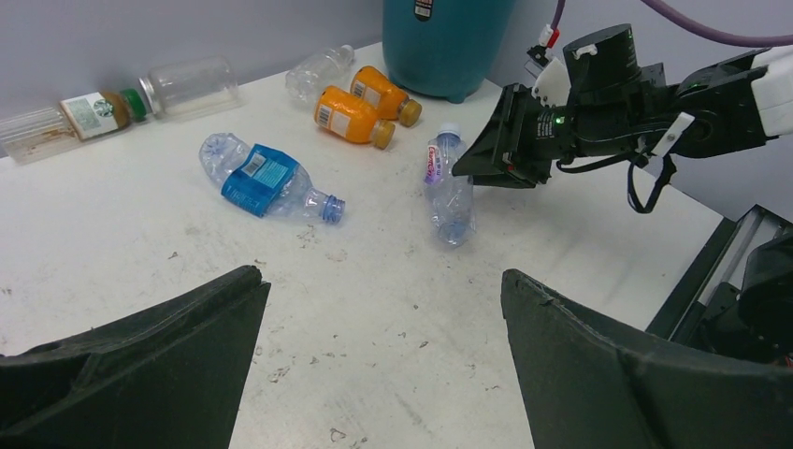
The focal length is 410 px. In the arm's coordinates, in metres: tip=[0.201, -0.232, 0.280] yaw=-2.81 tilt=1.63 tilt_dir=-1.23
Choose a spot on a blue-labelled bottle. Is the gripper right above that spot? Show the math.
Blue-labelled bottle: at (260, 178)
Spot straight below the gripper: below the picture
Gap right in the picture ~ -0.143 m
Gap up in the picture ~ 0.309 m
Picture right, in the arm's axes = (cos(yaw), sin(yaw)) = (cos(-2.81), sin(-2.81)) = (-0.946, -0.326)
Picture up, in the arm's axes = (-sin(yaw), cos(yaw)) = (0.326, -0.946)
Move = gap right * picture right + gap up * picture up = -0.143 * (-0.946, -0.326) + 0.309 * (0.326, -0.946) = (0.236, -0.246) m
Goal = tip + move = (0.201, -0.232) + (0.236, -0.246) = (0.437, -0.478) m
Distance to move = sqrt(0.236**2 + (-0.246)**2) = 0.341 m
Lined up (within 0.02 m)? 0.341 >= 0.02, so no
